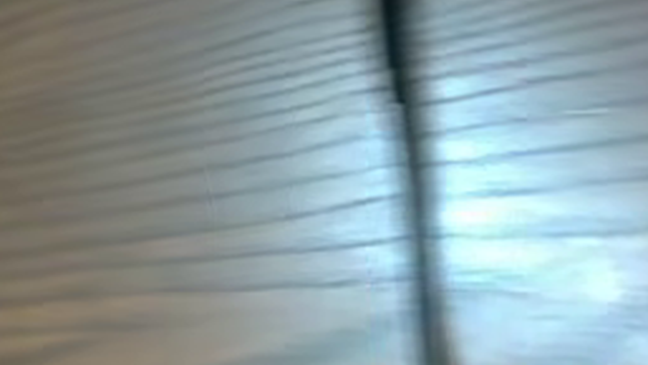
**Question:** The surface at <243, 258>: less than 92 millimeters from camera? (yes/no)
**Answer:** No.

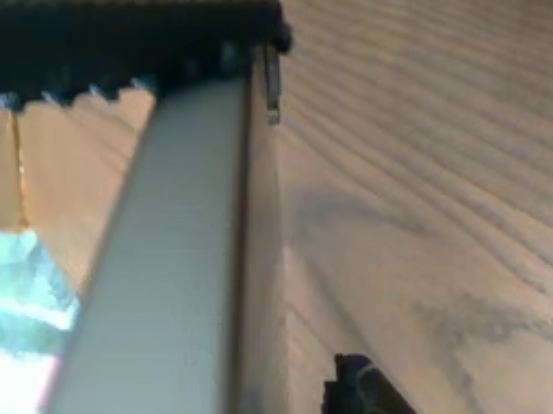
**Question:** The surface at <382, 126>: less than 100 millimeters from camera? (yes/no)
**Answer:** No.

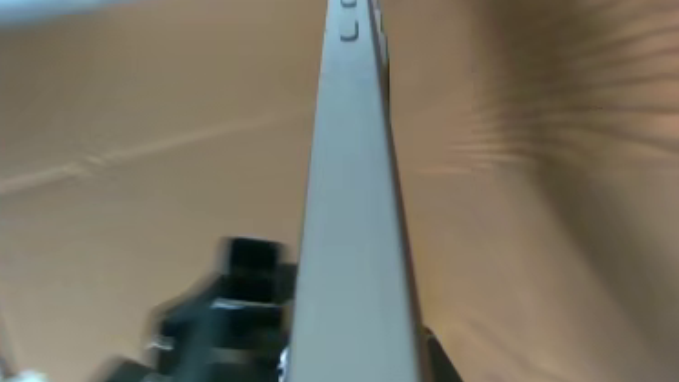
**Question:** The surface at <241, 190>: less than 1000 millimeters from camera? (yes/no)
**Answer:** Yes.

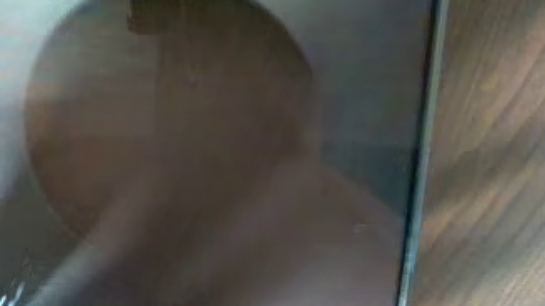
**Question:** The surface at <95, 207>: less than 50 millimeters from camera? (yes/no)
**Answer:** No.

